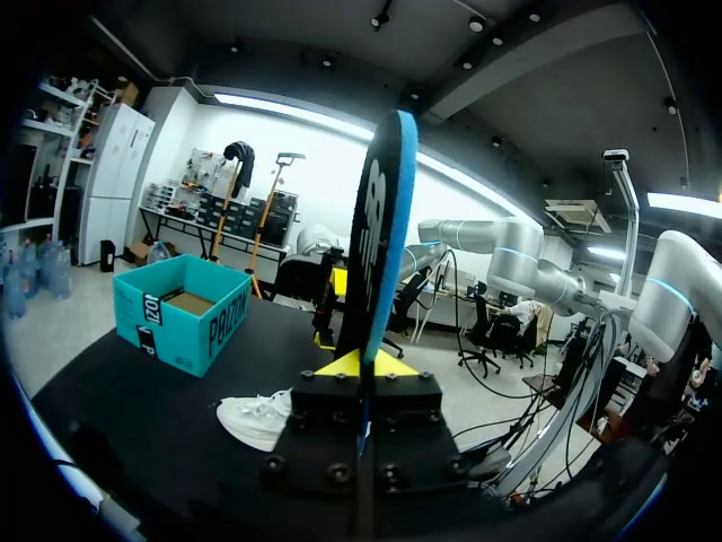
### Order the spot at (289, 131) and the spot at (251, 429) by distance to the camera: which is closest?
spot at (251, 429)

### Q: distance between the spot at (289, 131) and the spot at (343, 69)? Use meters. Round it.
1.3

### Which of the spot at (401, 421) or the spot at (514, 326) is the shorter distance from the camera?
spot at (401, 421)

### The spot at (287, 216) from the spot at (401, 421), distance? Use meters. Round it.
3.0

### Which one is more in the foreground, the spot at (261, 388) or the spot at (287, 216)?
spot at (261, 388)

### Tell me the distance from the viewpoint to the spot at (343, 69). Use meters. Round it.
2.6

